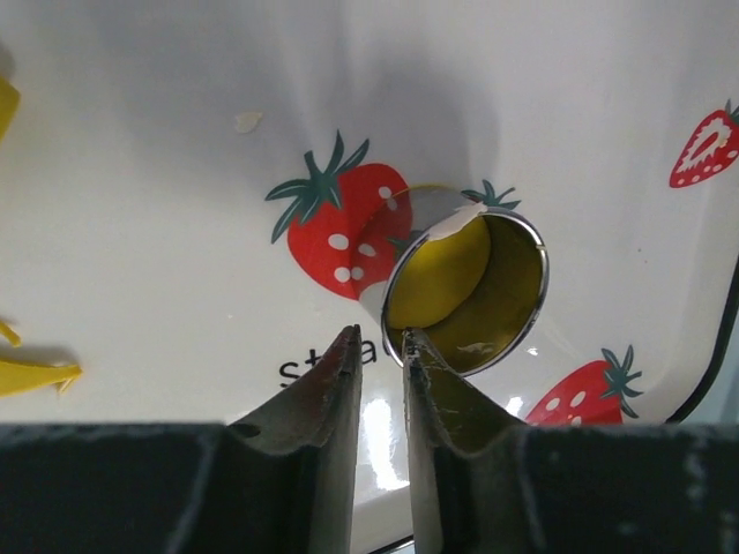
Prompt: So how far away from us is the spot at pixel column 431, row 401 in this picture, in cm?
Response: 8.9

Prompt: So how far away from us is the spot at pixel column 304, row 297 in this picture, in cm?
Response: 17.5

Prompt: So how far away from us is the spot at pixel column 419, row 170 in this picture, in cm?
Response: 17.1

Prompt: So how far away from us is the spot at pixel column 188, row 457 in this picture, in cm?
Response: 3.4

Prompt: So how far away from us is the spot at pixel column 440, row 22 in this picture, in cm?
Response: 15.3

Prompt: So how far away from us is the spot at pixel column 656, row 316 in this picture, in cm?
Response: 25.0

